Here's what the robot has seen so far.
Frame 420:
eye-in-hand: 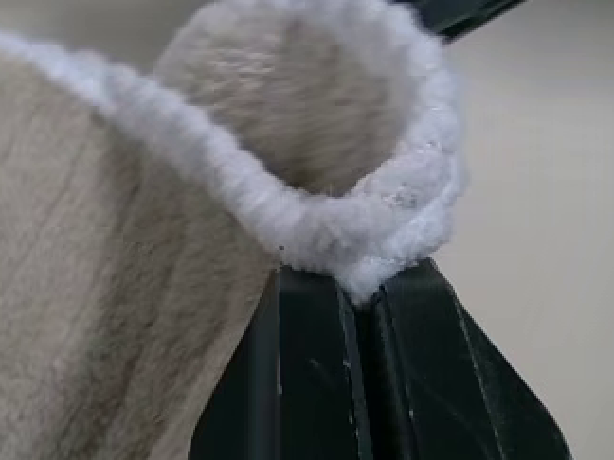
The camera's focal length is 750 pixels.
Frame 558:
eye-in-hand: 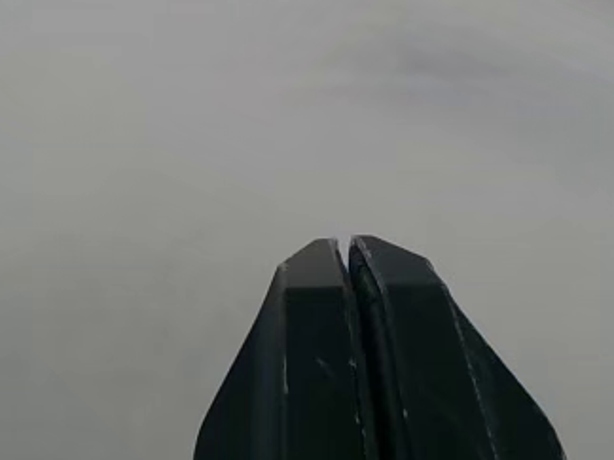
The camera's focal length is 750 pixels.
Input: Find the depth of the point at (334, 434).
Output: 0.063 m
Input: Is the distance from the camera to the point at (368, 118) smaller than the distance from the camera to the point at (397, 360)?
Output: No
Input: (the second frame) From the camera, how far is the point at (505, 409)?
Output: 0.067 m
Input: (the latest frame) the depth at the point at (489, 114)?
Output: 0.243 m
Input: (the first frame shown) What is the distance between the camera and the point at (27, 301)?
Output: 0.103 m
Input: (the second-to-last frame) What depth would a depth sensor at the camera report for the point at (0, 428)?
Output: 0.093 m
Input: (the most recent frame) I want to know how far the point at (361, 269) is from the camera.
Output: 0.082 m
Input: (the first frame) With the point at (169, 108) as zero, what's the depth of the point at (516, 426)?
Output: -0.039 m
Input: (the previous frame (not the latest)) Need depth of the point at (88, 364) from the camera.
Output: 0.099 m
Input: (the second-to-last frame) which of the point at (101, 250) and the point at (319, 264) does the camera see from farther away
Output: The point at (101, 250)
